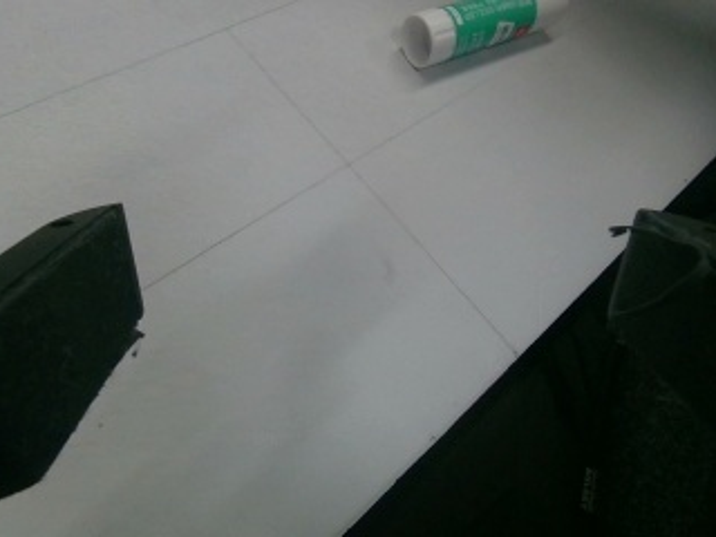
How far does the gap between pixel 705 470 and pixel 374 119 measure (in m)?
0.195

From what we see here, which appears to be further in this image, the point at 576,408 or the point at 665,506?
the point at 576,408

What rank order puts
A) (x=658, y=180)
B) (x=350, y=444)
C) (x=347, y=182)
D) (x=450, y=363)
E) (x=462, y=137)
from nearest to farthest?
(x=350, y=444)
(x=450, y=363)
(x=347, y=182)
(x=462, y=137)
(x=658, y=180)

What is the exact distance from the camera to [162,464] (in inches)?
5.95

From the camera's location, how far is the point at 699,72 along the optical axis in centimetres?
30.4

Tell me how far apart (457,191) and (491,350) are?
0.074 metres

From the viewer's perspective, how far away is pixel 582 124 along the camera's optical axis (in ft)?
0.854

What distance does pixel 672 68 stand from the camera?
299mm

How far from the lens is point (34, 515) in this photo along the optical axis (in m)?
0.138

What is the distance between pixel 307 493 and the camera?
158 mm

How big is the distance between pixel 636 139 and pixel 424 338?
0.175m

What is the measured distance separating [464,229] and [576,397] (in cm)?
9.0

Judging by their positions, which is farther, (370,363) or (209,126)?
(209,126)

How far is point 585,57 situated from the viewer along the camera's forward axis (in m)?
0.284

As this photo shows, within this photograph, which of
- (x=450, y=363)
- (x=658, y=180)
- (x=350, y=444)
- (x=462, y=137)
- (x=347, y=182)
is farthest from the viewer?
(x=658, y=180)

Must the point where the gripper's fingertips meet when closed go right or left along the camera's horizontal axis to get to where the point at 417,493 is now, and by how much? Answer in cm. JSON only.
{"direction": "right", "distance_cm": 2.0}

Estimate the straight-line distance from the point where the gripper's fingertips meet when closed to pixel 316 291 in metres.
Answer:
0.082

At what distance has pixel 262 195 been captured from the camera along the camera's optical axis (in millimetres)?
199

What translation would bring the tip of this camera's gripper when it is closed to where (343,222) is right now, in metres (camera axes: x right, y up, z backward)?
(-0.007, 0.014, -0.095)

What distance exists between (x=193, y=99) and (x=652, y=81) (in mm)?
260

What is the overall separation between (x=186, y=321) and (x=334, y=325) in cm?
5.4

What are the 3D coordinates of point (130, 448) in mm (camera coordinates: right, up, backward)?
(-72, -57, -151)

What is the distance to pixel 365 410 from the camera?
173 mm

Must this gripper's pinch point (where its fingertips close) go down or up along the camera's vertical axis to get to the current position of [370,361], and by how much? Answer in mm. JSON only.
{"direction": "down", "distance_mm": 39}

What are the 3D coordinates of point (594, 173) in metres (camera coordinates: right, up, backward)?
(0.119, 0.048, -0.248)

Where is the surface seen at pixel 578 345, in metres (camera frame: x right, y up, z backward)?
(0.101, -0.036, -0.226)

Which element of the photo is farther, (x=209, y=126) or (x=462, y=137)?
(x=462, y=137)
